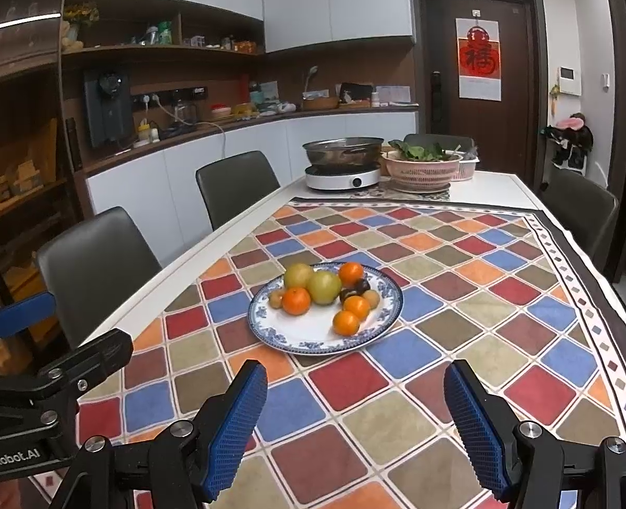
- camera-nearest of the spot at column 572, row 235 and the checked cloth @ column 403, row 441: the checked cloth @ column 403, row 441
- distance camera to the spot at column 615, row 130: 1.11 m
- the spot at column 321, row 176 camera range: 0.95 m
